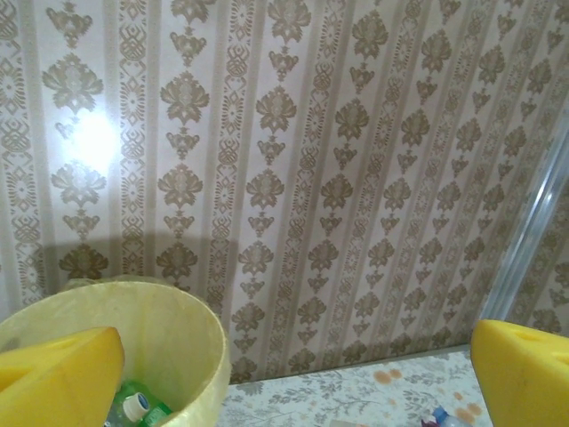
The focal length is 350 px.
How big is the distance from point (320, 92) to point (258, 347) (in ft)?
1.712

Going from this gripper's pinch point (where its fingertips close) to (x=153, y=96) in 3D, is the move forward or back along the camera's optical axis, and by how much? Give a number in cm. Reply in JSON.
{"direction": "forward", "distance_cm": 39.2}

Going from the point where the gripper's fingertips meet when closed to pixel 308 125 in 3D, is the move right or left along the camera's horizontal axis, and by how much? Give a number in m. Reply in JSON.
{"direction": "right", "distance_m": 0.034}

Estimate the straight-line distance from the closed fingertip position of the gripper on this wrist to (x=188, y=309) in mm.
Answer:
442

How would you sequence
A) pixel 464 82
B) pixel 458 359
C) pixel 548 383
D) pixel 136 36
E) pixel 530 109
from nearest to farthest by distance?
pixel 548 383 → pixel 136 36 → pixel 464 82 → pixel 530 109 → pixel 458 359

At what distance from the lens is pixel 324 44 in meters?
0.540

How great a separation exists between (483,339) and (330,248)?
0.616 meters

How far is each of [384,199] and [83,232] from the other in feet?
1.774

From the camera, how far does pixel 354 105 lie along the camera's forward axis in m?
0.598

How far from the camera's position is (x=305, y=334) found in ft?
2.518

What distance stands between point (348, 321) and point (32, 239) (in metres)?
0.629

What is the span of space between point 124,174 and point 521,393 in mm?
537

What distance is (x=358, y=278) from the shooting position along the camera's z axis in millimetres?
760

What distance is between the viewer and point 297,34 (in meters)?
0.520

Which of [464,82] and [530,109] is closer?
[464,82]

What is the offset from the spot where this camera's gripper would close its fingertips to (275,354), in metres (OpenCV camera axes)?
(-0.029, 0.274, 0.664)

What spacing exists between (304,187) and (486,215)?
49.2 centimetres

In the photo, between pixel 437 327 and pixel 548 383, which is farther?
pixel 437 327

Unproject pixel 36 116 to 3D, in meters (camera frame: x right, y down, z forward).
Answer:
(-0.329, -0.127, 0.448)

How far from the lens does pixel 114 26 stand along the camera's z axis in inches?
17.28

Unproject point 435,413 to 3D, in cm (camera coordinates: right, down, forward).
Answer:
(30.0, 40.4, 69.5)

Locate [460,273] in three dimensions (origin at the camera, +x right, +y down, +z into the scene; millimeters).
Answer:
(441, 151, 876)

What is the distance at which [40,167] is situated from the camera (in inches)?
18.57

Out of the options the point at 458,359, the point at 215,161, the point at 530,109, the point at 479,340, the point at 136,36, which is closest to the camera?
the point at 479,340

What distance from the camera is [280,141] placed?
577 millimetres

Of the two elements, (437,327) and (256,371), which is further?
(437,327)

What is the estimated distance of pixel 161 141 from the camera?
51.3cm
